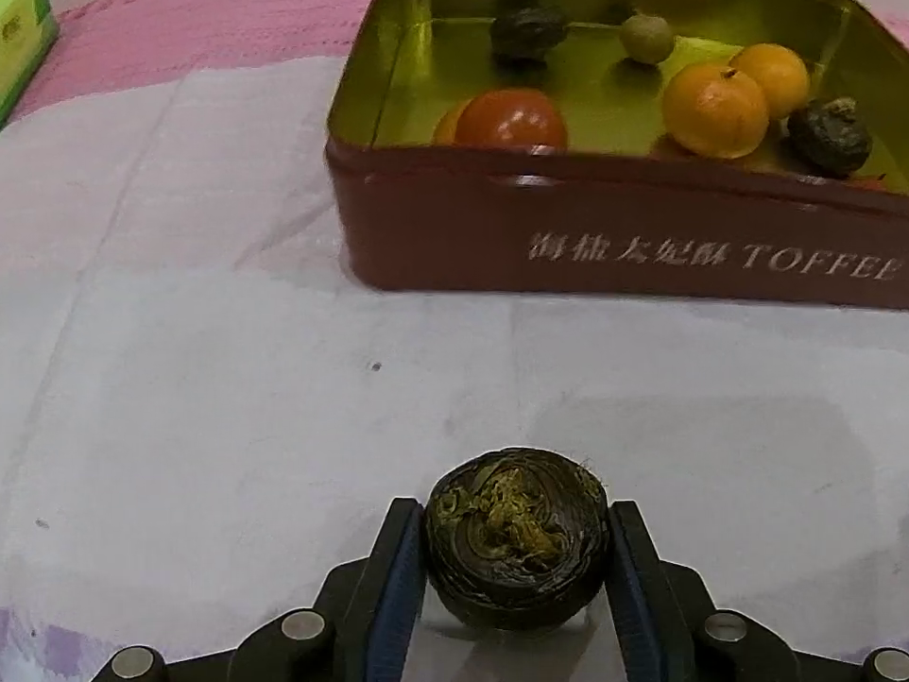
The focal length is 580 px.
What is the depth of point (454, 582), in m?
0.106
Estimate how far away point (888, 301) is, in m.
0.171
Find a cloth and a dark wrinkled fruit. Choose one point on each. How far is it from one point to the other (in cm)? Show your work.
Cloth: at (80, 391), depth ≈ 14.2 cm
Dark wrinkled fruit: at (516, 523), depth ≈ 10.5 cm
Gap across the image ≈ 13.4 cm
Depth gap = 14.2 - 10.5 = 3.7 cm
Distance = √(gap across the image² + depth gap²) = √(13.4² + 3.7²) = 13.9 cm
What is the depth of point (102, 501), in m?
0.126
